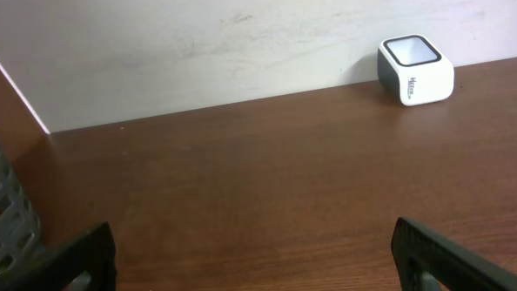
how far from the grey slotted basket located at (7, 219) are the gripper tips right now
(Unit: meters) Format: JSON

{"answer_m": 0.298}

